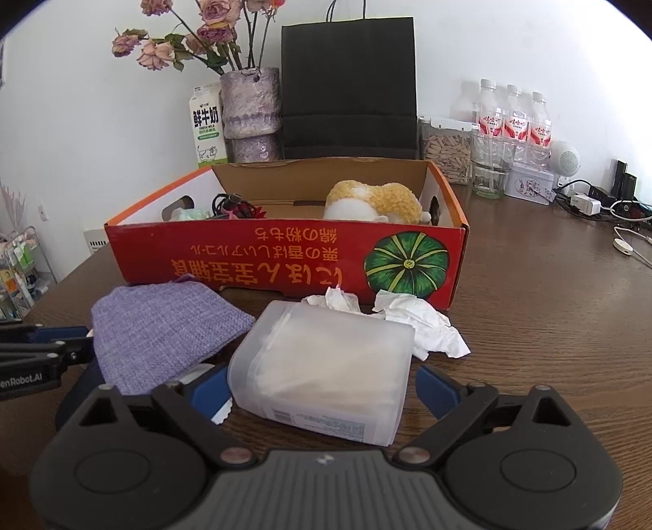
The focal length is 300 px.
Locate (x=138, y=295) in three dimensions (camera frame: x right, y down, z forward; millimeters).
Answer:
(-148, 1, 207)

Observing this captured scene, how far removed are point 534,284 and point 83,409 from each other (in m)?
0.333

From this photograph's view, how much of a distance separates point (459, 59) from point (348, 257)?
0.583 m

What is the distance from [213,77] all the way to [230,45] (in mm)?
207

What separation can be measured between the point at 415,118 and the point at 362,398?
1.656 ft

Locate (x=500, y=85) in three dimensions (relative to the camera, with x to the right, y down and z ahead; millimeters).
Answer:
(359, -431, 436)

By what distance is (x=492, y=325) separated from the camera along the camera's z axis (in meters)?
0.207

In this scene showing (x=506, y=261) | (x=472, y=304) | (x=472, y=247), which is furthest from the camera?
(x=472, y=247)

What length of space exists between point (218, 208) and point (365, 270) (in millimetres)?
162

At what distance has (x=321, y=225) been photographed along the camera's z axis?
0.646 ft

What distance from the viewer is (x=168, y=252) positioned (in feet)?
0.785

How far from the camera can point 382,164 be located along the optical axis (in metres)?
0.372

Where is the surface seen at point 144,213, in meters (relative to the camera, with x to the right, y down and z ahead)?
(-0.207, -0.092, 0.291)

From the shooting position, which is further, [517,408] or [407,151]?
[407,151]

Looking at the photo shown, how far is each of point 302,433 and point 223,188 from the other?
15.85 inches

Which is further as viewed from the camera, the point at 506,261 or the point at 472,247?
the point at 472,247

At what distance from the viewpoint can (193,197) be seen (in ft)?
1.228

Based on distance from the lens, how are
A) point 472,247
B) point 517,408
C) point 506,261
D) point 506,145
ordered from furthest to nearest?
point 506,145 > point 472,247 > point 506,261 > point 517,408

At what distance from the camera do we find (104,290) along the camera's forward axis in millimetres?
280

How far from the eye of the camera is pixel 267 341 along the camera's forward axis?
0.147m

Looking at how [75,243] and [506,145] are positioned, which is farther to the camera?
[75,243]

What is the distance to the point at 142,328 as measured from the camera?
171 mm

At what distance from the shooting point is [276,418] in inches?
5.57
